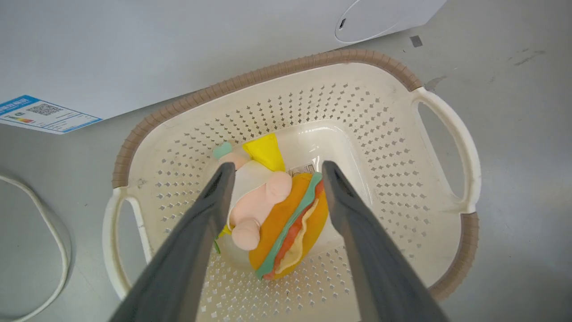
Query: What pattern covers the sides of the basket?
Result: The sides are covered with rows of small holes.
Query: How far from the camera would you say point column 46, row 37 is? Report lengths in cm. No need to be exact.
Result: 17 cm.
Query: Give the depth of point column 406, row 125 relative to the camera. Report lengths in cm. No need to be exact.
Result: 22 cm.
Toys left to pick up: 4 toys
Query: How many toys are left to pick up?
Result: There are 4 toys left to pick up.
Query: Need to know the nearer one: the point located at column 276, row 214 or point column 54, row 142.
Result: The point located at column 276, row 214.
Query: What's the z-distance of point column 267, row 70 from the camera? Report lengths in cm. No need to be exact.
Result: 20 cm.
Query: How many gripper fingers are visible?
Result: Two gripper fingers
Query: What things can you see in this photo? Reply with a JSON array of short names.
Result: ["laundry basket", "hot dog toy", "soft pink and white toy", "yellow item", "white cord", "blue and white label", "gripper fingers", "grey floor"]
